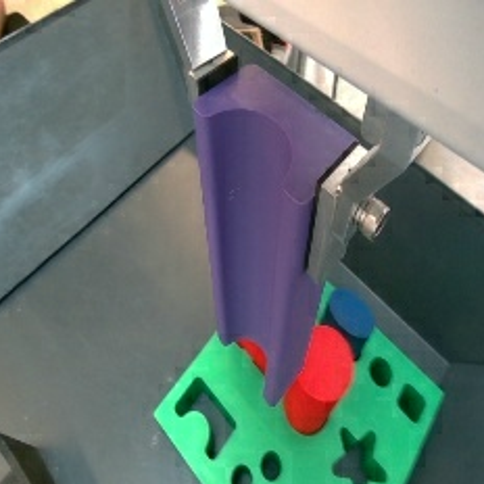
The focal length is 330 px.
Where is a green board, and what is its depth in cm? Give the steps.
Pixel: (268, 476)
Edges: (165, 431), (428, 431)
Apparent size = 428 - 165 = 263 px
Actual size ≈ 28.1 cm
Distance = focal length · actual size / apparent size = 330 · 28.1 / 263 = 35.3 cm
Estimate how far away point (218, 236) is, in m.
0.169
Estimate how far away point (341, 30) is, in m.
0.074
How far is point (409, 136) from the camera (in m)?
0.090
